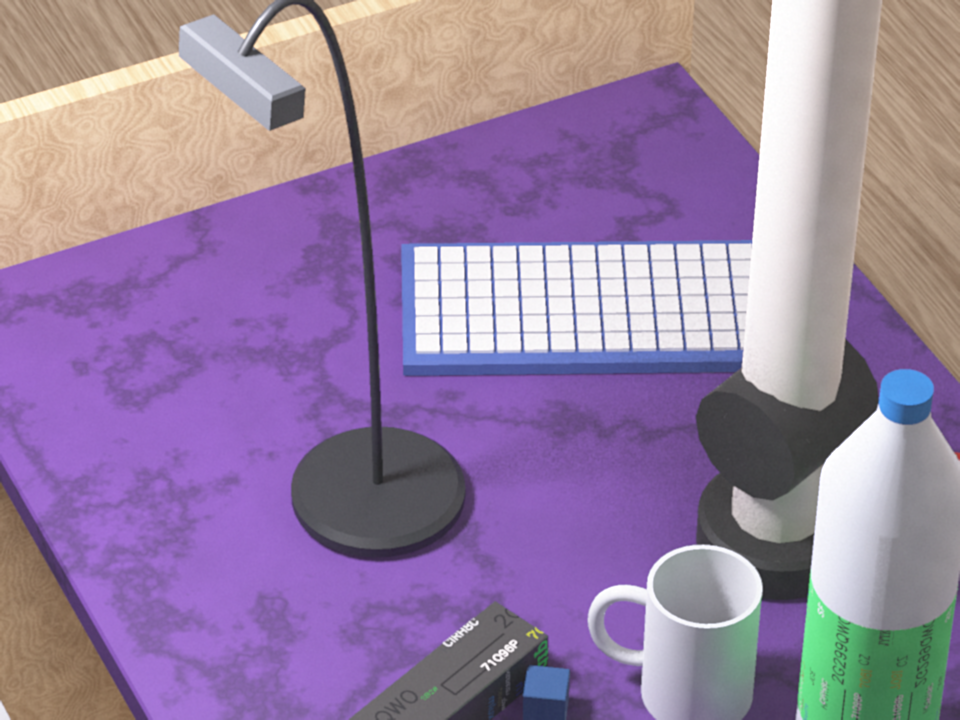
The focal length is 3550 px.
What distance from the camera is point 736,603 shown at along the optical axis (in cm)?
225.4

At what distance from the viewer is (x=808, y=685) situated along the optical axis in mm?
2181

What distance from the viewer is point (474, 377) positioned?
2494 mm

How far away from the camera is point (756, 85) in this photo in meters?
3.93

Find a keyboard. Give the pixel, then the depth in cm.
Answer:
[574,307], 252.9 cm

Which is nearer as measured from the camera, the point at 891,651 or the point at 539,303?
the point at 891,651

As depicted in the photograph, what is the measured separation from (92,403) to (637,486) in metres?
0.39

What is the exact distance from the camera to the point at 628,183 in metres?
2.65

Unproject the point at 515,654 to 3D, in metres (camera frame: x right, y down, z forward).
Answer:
(0.022, 0.186, 2.250)

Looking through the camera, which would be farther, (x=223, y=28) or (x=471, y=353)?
(x=471, y=353)

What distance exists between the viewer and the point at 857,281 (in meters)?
2.57

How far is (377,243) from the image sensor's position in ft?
8.53

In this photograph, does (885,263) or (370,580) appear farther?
(885,263)

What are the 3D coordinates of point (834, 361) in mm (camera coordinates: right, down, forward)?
(223, 1, 2234)

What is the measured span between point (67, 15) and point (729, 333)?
168.1cm

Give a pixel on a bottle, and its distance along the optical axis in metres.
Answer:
[884, 566], 2.071 metres

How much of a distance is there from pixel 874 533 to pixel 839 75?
267 millimetres

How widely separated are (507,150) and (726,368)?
29.1 centimetres

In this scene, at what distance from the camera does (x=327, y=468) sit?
240.0cm
